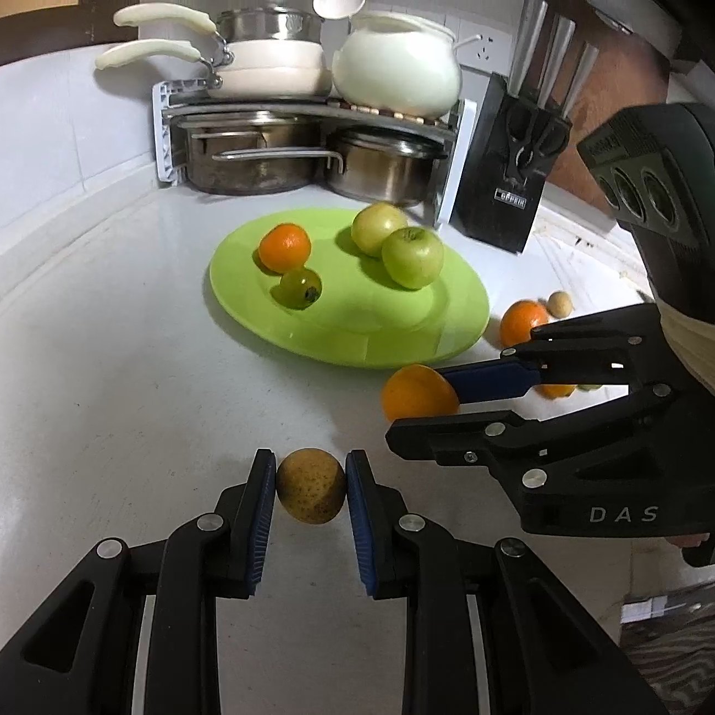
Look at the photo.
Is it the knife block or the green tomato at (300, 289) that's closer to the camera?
the green tomato
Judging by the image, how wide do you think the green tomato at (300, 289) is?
3 cm
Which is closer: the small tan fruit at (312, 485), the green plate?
the small tan fruit
